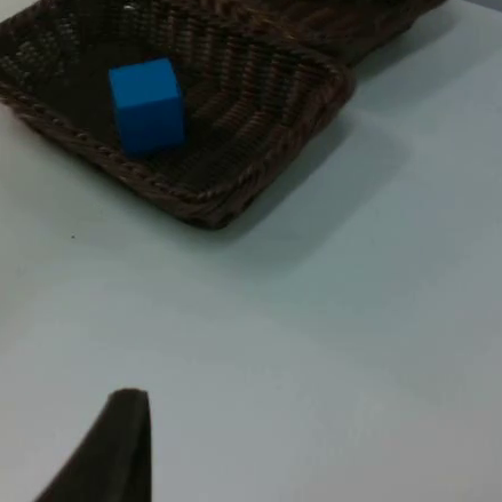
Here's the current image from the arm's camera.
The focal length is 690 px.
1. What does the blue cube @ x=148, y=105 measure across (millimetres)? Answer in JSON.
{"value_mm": 52}
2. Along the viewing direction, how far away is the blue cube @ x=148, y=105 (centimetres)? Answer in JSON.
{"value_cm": 53}
